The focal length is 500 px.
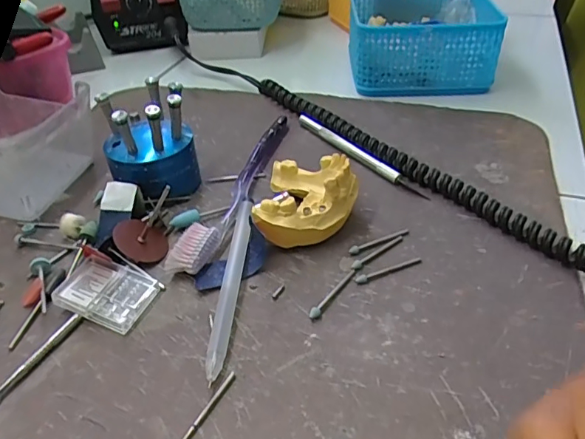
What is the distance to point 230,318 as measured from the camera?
254mm

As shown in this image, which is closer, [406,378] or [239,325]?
[406,378]

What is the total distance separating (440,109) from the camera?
0.431 meters

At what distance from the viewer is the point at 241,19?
520mm

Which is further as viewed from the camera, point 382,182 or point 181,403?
point 382,182

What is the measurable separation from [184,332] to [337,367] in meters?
0.079

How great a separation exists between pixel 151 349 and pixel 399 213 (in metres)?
0.170

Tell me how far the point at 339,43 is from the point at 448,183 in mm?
316

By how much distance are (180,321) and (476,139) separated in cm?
26.7

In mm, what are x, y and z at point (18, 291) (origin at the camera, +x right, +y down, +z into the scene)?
(-153, 40, 278)

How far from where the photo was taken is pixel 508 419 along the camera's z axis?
0.682ft

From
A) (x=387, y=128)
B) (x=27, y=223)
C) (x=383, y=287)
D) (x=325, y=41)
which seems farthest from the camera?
(x=325, y=41)

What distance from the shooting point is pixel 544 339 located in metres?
0.240

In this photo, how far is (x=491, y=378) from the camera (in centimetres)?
22.3

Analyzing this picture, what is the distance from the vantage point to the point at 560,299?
0.258 meters

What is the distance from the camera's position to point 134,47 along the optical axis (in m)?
0.575

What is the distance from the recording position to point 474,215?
1.028 ft

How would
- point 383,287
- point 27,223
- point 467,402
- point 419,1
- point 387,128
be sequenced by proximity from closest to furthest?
point 467,402
point 383,287
point 27,223
point 387,128
point 419,1

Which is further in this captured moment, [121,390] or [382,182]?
[382,182]

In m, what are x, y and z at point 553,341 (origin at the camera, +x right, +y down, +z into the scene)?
(0.125, 0.058, 0.239)

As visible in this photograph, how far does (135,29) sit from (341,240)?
15.86 inches

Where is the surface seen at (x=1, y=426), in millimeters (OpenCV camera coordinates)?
(-126, 89, 215)

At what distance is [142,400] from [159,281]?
0.241 feet
